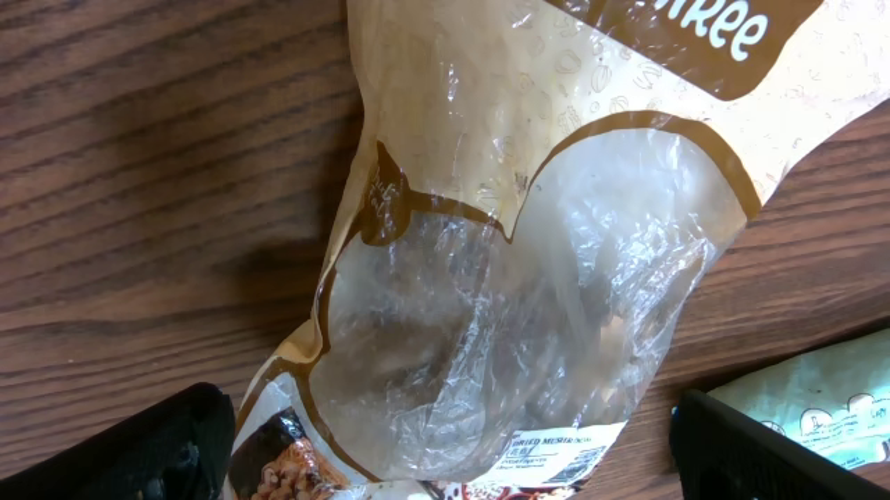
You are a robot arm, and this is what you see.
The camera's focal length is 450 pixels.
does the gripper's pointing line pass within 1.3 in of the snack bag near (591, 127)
no
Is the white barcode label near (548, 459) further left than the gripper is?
no
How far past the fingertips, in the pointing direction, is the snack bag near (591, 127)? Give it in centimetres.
Along the gripper's pointing direction, the snack bag near (591, 127) lies ahead of the fingertips by 3.7 cm.
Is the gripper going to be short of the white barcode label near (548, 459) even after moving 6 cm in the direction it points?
no
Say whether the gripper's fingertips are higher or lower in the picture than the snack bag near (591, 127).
In the picture, the gripper's fingertips appear lower than the snack bag near (591, 127).
